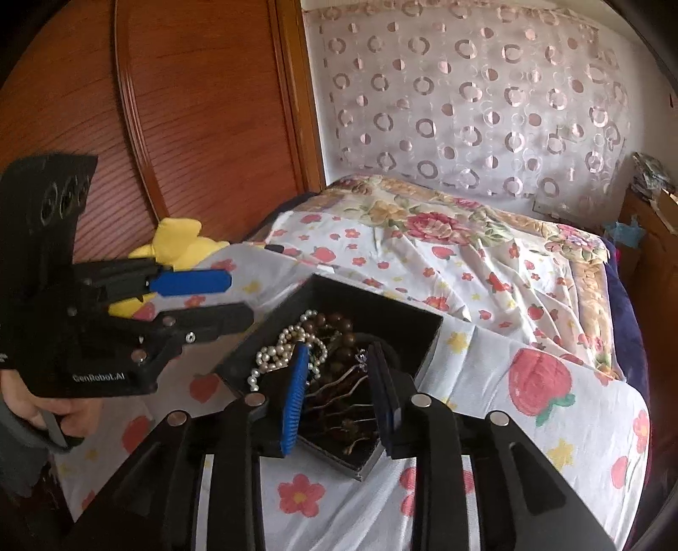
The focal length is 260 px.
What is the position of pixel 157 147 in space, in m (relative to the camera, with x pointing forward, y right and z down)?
(0.583, -0.560, -0.434)

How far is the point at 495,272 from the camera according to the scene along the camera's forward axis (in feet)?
2.20

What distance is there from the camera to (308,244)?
33.09 inches

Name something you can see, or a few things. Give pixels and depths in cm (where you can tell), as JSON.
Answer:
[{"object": "wooden wardrobe", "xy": [169, 106], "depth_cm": 54.8}, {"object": "box", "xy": [428, 334]}, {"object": "pearls", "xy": [279, 352], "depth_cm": 20.7}]

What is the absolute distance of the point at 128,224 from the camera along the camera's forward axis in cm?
61.1

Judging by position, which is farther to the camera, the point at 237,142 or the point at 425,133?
the point at 425,133

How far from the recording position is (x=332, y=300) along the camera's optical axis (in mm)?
241

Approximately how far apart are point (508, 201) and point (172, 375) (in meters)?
2.03

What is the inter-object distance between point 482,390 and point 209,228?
3.133ft

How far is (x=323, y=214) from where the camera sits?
0.99 meters

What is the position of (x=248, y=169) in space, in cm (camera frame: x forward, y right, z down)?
(93.5, -35.9, -47.3)

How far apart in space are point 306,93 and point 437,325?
7.052ft

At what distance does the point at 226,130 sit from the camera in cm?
78.1

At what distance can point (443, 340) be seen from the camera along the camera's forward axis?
235 mm

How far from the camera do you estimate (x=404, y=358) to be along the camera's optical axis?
208 mm

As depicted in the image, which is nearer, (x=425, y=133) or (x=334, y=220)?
(x=334, y=220)

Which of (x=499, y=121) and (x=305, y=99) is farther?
(x=305, y=99)

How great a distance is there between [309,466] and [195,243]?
2.075 feet
